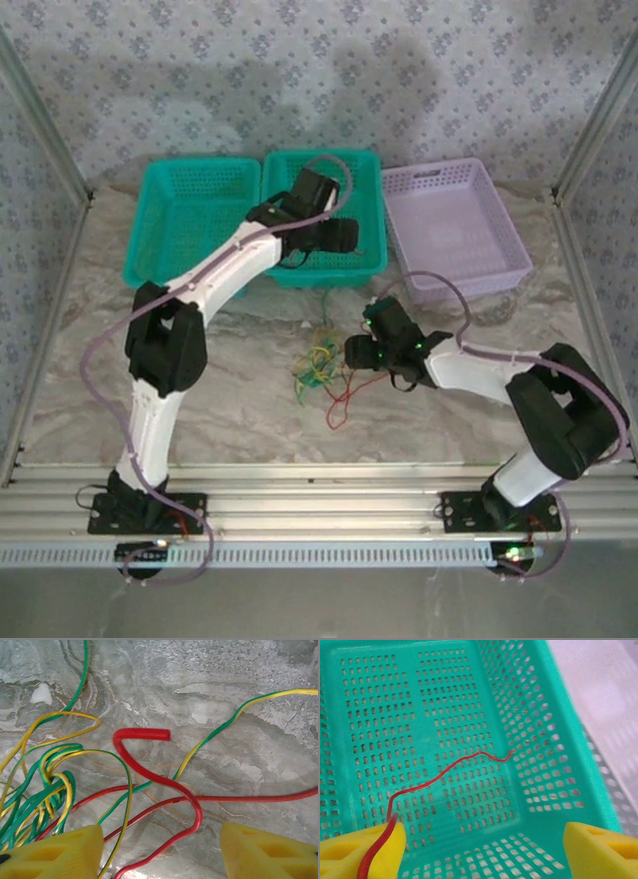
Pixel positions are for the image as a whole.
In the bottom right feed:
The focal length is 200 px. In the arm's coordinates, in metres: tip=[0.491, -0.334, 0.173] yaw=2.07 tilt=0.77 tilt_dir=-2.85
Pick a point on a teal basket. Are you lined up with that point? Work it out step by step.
Teal basket: at (543, 714)
Going straight down, the gripper lands at: (460, 826)
Error right in the image ≈ 0.072 m
Error up in the image ≈ 0.104 m
Image right, in the arm's axes = (cos(yaw), sin(yaw)) = (cos(2.07), sin(2.07)) = (-0.479, 0.878)
Image up, in the arm's axes = (-sin(yaw), cos(yaw)) = (-0.878, -0.479)
Move = error right × image right + error up × image up = 0.072 × (-0.479, 0.878) + 0.104 × (-0.878, -0.479) = (-0.126, 0.013) m
New position = tip + move = (0.491, -0.334) + (-0.126, 0.013) = (0.365, -0.321) m
Length of the move = √((-0.126)² + 0.013²) = 0.127 m
Lined up (within 0.02 m)? 0.127 ≥ 0.02, so no
